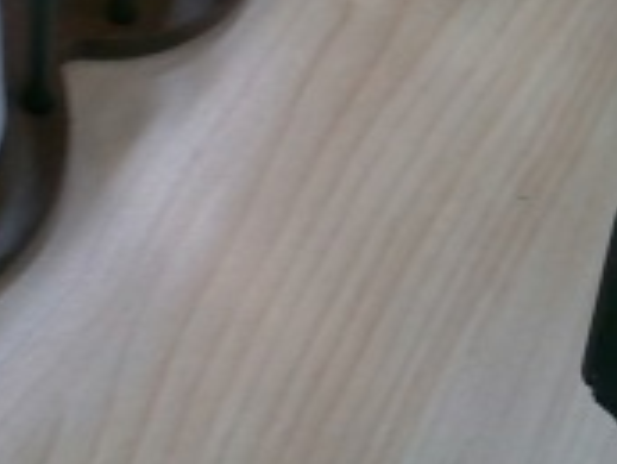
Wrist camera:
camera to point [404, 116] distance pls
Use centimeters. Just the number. 24.1
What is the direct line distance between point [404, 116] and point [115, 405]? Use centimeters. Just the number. 12.1
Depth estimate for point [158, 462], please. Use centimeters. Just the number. 18.0
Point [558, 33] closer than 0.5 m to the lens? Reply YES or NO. YES.
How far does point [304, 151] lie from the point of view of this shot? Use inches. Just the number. 8.9
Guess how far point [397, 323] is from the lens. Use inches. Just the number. 8.4
